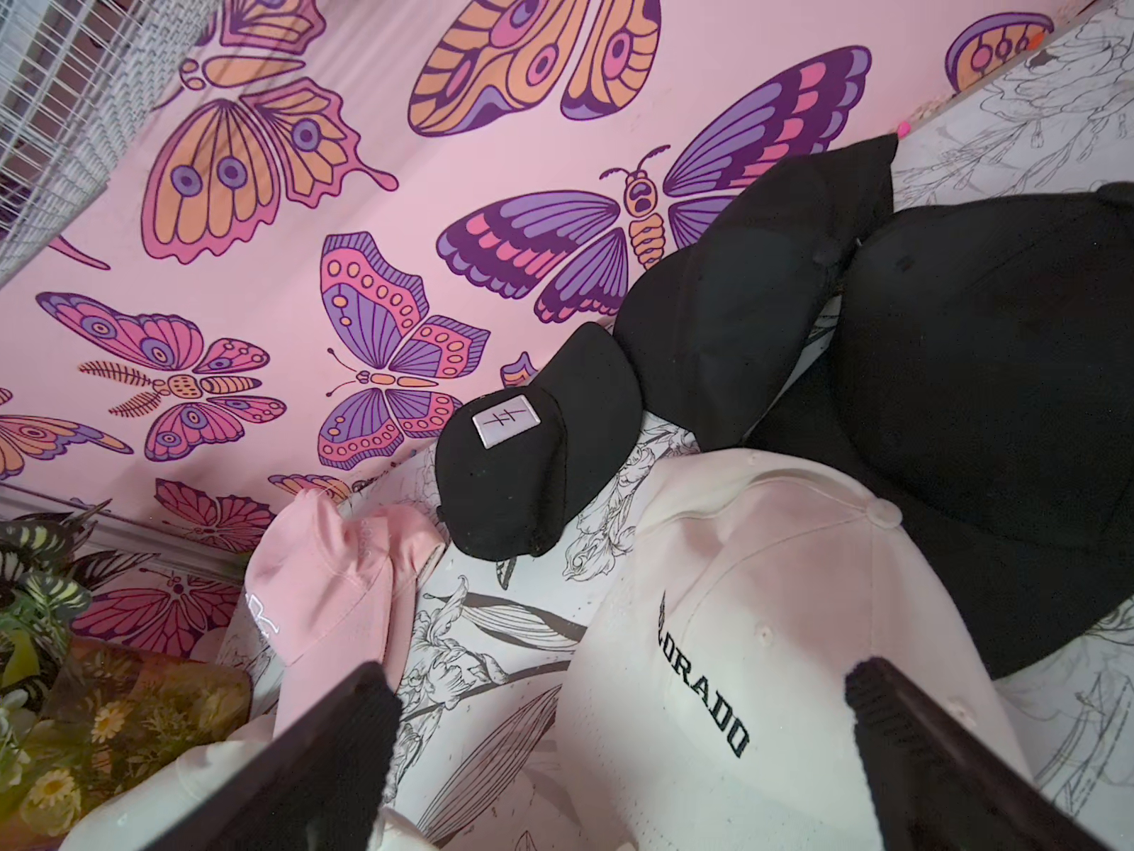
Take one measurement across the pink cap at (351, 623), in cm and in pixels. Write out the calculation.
Physical size ~ 14.2 cm
Edges: (246, 590), (409, 641)
Size in pixels = sqrt((409 - 246)**2 + (641 - 590)**2) = 171 px
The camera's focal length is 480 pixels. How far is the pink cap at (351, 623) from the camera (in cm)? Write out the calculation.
Distance from the camera = focal length * physical size / size in pixels = 480 * 14.2 / 171 = 39.9 cm
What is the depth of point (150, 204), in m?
0.382
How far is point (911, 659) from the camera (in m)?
0.168
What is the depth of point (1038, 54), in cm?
34.0
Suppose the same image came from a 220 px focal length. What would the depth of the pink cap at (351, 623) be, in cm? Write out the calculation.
Distance from the camera = focal length * physical size / size in pixels = 220 * 14.2 / 171 = 18.3 cm
